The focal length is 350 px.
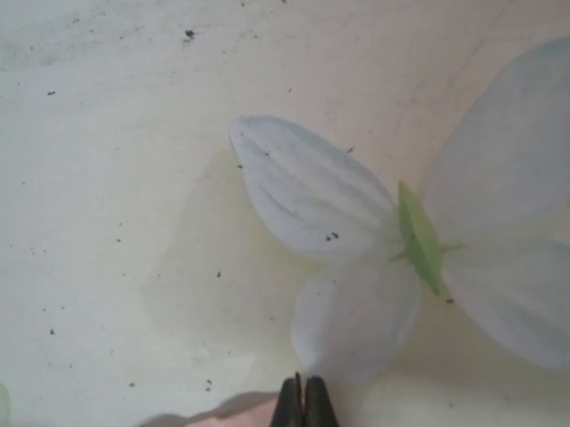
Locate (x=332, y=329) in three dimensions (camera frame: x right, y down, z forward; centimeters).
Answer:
(1.5, 3.3, 11.0)

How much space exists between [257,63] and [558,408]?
128 mm

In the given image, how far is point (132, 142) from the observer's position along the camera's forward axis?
0.436ft

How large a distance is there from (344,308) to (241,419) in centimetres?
4.9

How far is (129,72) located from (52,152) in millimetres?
45

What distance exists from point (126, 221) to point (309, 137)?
0.074m

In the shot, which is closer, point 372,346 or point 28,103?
point 372,346

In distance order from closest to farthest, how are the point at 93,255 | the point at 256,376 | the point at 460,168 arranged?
the point at 460,168, the point at 256,376, the point at 93,255

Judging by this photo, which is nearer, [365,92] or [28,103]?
[365,92]

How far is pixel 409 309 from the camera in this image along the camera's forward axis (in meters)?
0.103

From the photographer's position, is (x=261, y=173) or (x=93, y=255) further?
(x=93, y=255)

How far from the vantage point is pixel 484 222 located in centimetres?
9.6

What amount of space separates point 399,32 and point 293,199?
5.8 cm

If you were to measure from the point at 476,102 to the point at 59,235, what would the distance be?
0.155m

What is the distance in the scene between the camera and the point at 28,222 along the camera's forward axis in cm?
14.9

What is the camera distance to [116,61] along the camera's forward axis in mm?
135

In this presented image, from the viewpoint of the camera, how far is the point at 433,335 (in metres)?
0.101

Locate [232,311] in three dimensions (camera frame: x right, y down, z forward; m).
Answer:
(-0.017, 0.031, 0.121)

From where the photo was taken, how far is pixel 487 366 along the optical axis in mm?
97

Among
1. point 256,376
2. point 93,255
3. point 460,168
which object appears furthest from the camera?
point 93,255

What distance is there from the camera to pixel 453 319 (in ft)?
0.325

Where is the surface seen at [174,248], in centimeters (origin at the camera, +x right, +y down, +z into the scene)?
(-3.8, 1.1, 12.7)

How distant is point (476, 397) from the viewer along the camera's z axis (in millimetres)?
98
